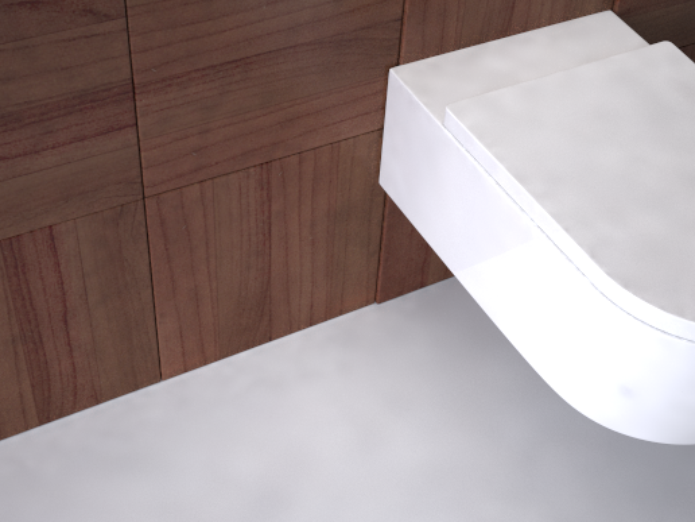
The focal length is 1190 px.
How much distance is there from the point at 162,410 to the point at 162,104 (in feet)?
1.45

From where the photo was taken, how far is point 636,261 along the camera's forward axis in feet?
3.78

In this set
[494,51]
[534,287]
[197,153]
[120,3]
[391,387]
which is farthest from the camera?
[391,387]

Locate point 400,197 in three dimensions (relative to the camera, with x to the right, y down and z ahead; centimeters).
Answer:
(7, -8, 147)

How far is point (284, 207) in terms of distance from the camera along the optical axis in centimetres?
147

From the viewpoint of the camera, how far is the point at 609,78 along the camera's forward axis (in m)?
1.37

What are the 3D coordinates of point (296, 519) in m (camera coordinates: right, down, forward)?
(-0.06, 0.31, 1.44)

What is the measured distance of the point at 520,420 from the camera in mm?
1558

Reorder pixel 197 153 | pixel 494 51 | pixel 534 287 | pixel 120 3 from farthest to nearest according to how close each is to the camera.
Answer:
1. pixel 494 51
2. pixel 197 153
3. pixel 534 287
4. pixel 120 3

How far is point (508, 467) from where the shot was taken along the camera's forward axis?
4.93 feet

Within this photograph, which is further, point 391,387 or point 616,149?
point 391,387

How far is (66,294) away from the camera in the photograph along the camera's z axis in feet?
4.56

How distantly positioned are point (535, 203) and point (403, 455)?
446mm

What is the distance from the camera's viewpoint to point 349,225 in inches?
61.2

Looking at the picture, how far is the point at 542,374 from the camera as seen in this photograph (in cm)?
130

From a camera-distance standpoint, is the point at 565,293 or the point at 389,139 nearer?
the point at 565,293

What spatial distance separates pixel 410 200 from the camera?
1452 mm

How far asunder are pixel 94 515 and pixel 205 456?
5.8 inches

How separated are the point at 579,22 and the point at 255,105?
440mm

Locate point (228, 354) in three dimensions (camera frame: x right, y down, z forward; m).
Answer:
(-0.16, 0.12, 1.60)

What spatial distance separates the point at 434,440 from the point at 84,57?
2.14 ft

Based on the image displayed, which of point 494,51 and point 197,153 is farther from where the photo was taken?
point 494,51

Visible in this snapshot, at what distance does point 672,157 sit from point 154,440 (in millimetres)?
720
